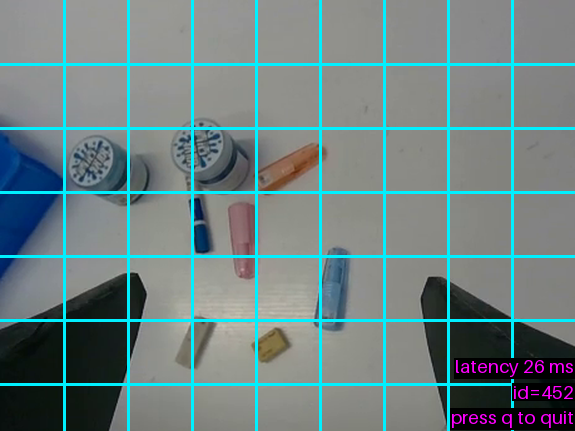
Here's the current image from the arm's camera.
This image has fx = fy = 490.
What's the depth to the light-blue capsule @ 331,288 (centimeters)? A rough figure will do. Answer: About 50 cm.
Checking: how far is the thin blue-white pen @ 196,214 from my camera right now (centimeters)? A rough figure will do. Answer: Roughly 56 cm.
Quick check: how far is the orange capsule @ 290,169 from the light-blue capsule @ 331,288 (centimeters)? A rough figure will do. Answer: Best guess: 14 cm.
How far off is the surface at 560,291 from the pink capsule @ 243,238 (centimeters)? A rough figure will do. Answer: Looks like 32 cm.
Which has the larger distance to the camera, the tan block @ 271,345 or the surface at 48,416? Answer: The tan block @ 271,345, I'd say.
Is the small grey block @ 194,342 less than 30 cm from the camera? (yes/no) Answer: no
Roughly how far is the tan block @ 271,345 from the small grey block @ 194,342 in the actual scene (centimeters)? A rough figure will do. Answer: I'd say 9 cm.
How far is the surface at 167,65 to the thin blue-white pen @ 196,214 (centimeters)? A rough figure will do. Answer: Somewhere around 22 cm.
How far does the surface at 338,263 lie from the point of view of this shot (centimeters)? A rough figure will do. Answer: I'd estimate 51 cm.
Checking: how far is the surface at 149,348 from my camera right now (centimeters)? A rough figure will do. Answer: Its depth is about 55 cm.
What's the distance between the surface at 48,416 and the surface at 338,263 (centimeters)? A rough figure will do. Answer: That's roughly 42 cm.
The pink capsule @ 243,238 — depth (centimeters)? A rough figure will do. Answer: Close to 54 cm.
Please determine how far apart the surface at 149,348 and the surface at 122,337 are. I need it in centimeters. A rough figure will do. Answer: Best guess: 45 cm.
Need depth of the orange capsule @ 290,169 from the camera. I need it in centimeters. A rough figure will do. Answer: 54 cm.
